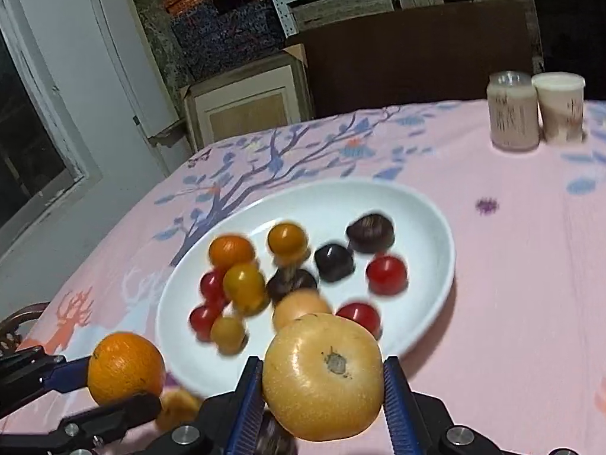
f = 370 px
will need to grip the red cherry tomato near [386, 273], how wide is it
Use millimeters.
~31 millimeters
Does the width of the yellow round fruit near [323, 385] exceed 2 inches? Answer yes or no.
no
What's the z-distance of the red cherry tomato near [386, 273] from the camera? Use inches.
~10.5 inches
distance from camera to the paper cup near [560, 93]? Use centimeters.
~32.6 centimeters
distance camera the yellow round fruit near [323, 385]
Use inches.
~4.1 inches
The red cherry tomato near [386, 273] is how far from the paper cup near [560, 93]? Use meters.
~0.322 meters
